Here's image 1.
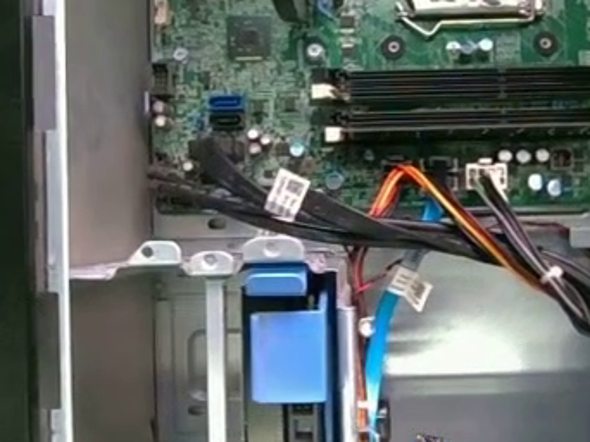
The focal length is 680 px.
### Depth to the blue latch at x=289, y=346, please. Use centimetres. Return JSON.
{"result_cm": 19.6}

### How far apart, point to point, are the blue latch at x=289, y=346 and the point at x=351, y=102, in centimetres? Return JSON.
{"result_cm": 15.9}

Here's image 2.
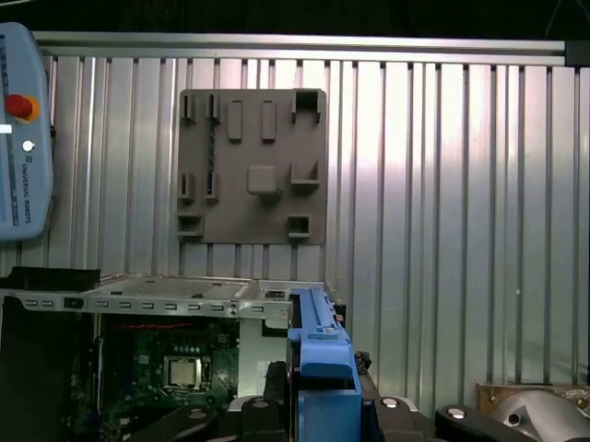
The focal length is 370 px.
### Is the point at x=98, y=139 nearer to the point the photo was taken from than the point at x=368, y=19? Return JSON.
{"result": true}

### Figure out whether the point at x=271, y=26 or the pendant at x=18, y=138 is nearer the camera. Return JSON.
{"result": "pendant at x=18, y=138"}

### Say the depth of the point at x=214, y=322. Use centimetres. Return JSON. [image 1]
{"result_cm": 20.1}

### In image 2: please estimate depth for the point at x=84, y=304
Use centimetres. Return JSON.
{"result_cm": 34.2}

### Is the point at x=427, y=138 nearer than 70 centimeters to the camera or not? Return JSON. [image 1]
{"result": true}

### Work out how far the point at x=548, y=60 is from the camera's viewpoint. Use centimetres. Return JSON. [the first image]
{"result_cm": 32.5}

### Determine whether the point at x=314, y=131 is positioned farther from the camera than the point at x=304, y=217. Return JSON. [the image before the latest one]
{"result": true}

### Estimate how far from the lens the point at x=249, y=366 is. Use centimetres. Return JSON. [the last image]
{"result_cm": 35.3}

